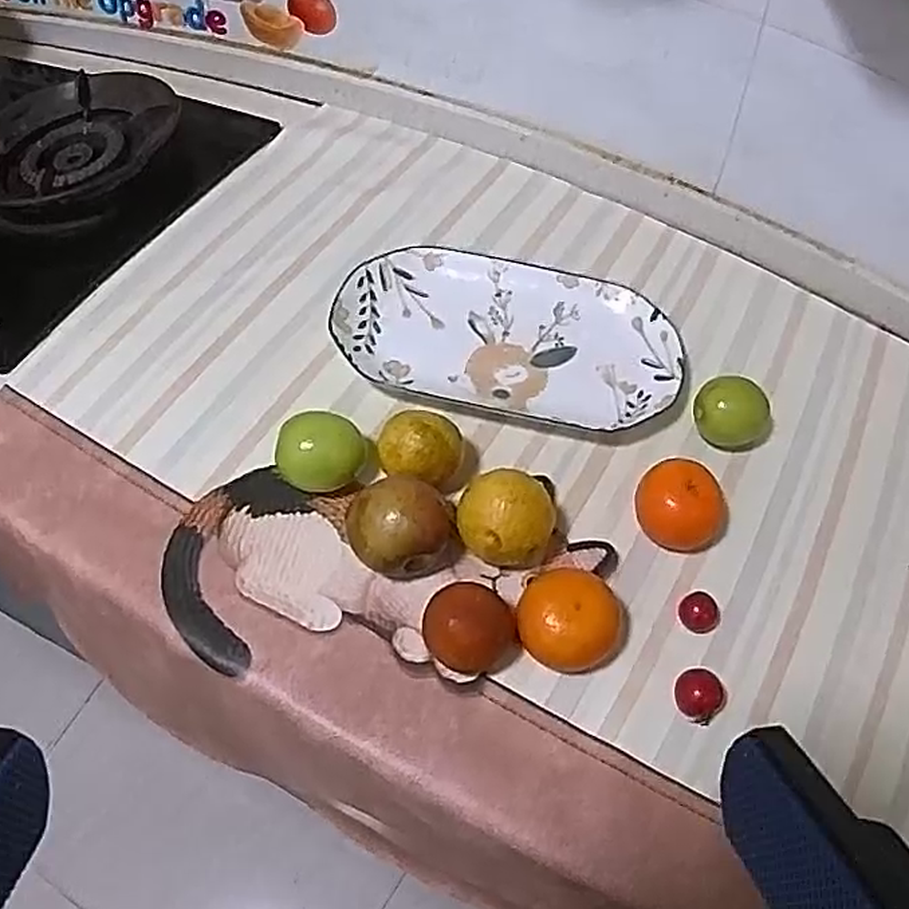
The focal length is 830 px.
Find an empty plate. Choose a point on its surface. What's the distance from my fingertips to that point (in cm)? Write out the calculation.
Where the fingertips would meet: at (381, 706), depth ≈ 13.1 cm
Empty plate: at (507, 339), depth ≈ 64.2 cm
Ahead = object depth - fingertip depth = 64.2 - 13.1 = 51.1 cm
Right of the fingertips ≈ 9.9 cm
Down from the fingertips ≈ -15.5 cm
Distance = √(ahead² + right² + down²) = √(51.1² + 9.9² + (-15.5)²) = 54.3 cm
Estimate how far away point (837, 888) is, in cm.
7.9
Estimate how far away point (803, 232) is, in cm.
65.8
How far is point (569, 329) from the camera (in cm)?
64.7
